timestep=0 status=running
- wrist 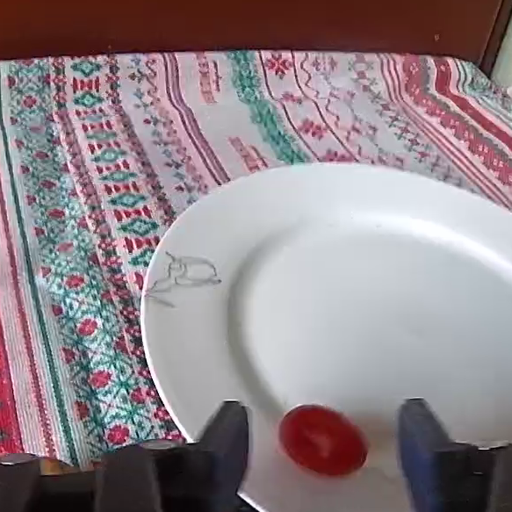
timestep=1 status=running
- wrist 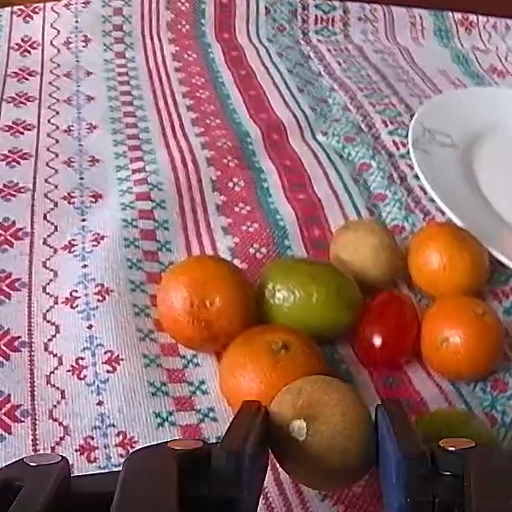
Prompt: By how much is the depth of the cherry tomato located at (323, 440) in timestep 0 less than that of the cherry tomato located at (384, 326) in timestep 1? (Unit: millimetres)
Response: 30 millimeters

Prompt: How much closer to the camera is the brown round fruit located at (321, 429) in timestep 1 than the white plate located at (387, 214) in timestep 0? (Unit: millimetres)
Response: 161 millimeters

